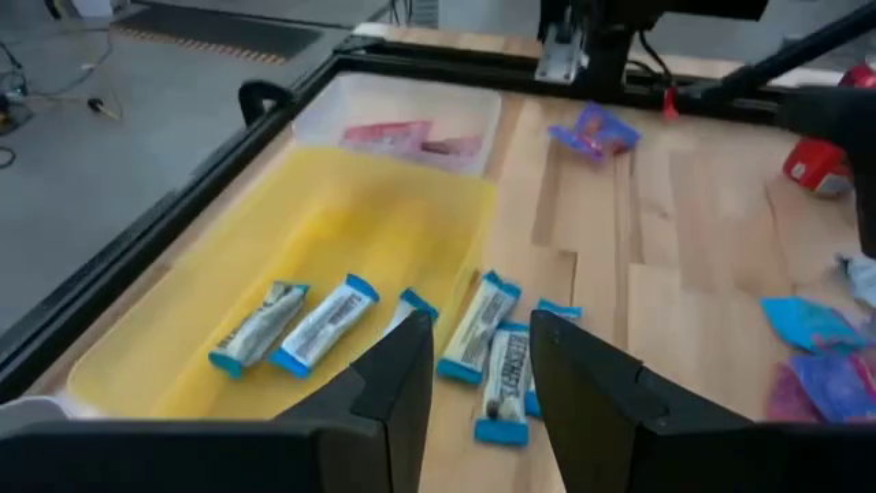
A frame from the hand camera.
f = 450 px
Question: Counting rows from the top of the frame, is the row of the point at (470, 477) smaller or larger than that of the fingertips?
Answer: The row number is larger for the point at (470, 477).

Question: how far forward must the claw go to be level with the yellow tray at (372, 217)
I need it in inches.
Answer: That'd be 12 in.

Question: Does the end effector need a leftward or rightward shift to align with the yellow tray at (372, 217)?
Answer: Left, I think.

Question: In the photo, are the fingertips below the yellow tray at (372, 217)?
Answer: Yes.

